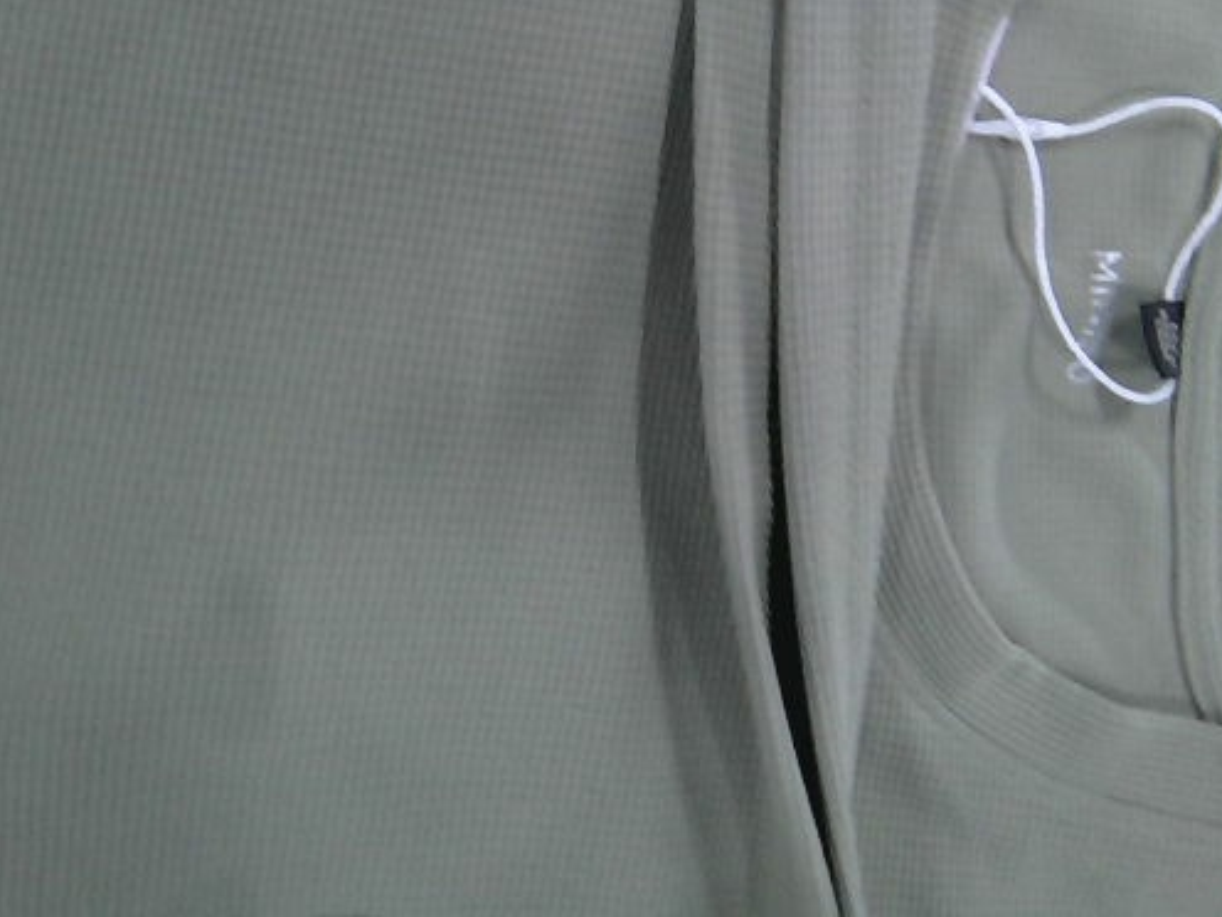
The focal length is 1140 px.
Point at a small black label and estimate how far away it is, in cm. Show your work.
Location: (1159, 314)
Endpoints: (1162, 301), (1162, 375)
Apparent span = 375 − 301 = 74 px
Real span ≈ 1.3 cm
Distance from the camera = focal length × real span ÷ apparent span = 1140 × 1.3 ÷ 74 = 20.0 cm
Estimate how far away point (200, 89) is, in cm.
18.1
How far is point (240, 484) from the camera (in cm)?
18.8
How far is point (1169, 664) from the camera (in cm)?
22.0
